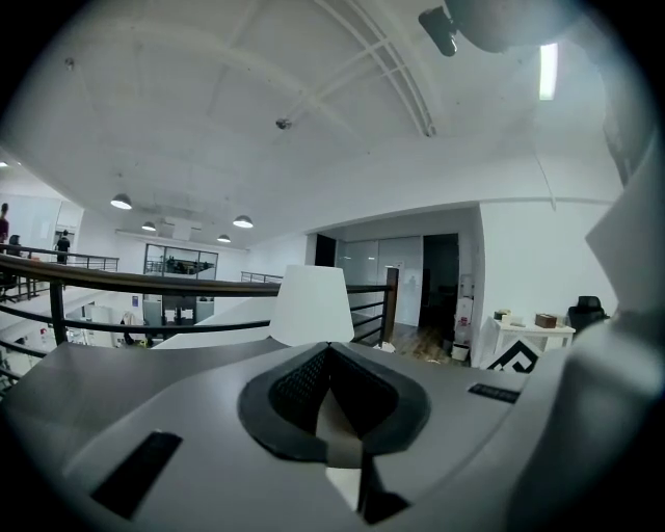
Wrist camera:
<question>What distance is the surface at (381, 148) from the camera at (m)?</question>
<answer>2.48 m</answer>
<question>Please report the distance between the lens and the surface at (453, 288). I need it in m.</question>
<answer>3.33 m</answer>
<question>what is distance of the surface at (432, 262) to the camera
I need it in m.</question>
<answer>3.70 m</answer>
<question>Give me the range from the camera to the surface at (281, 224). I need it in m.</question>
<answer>4.46 m</answer>
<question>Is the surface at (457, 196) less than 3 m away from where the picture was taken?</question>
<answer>yes</answer>
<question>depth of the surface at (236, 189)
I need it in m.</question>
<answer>4.06 m</answer>
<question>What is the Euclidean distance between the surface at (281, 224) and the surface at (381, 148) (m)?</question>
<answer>3.30 m</answer>
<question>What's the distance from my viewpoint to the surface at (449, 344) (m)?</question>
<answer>2.32 m</answer>
